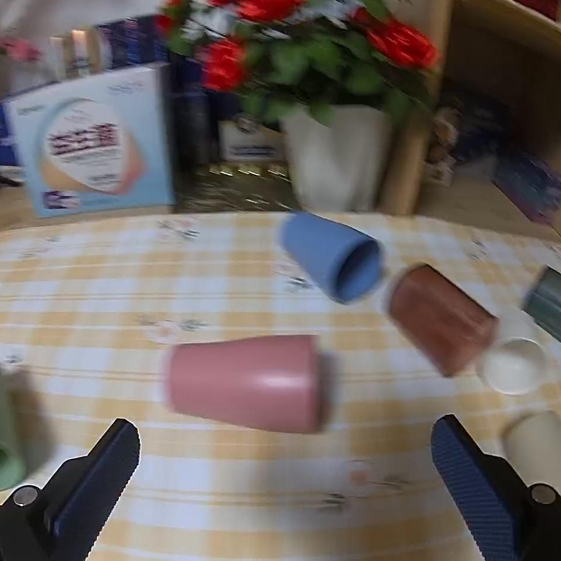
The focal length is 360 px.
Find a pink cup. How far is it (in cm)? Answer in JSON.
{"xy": [263, 382], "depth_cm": 22.4}
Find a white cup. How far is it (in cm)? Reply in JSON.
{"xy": [512, 366], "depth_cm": 28.7}
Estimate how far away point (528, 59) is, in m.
0.541
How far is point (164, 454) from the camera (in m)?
0.244
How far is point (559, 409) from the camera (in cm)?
27.4
